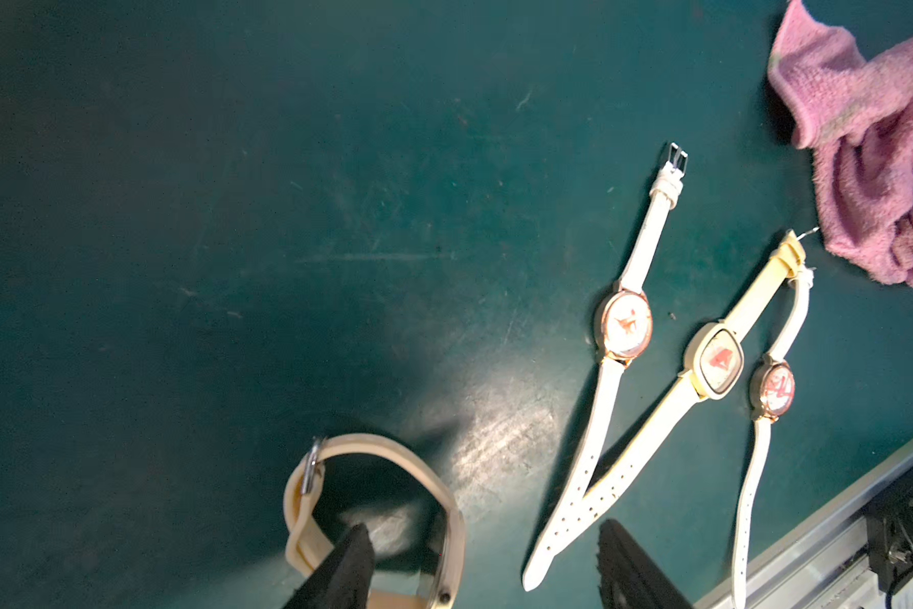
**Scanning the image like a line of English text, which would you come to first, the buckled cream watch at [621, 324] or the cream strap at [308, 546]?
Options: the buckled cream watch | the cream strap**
the cream strap

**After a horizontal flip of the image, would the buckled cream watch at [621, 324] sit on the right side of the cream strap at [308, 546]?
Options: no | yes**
no

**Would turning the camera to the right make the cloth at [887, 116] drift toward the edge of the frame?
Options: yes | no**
no

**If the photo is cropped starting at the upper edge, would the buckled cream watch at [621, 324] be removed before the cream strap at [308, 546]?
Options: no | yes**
yes

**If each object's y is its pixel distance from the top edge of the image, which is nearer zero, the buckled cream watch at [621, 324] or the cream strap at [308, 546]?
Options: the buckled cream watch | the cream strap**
the buckled cream watch

